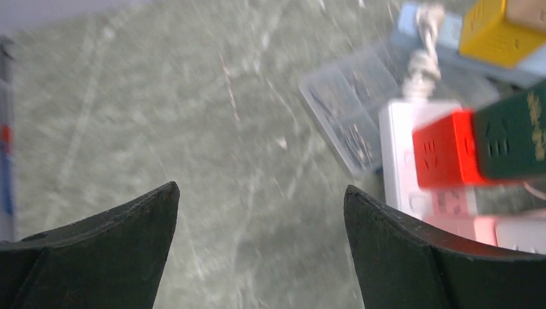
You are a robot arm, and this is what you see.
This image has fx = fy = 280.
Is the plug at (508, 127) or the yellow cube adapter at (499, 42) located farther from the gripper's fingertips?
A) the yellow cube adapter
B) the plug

A

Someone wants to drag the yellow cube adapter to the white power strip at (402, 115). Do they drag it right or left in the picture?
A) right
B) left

B

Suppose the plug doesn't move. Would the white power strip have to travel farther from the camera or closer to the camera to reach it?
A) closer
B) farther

A

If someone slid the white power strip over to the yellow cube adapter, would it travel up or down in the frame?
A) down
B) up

B

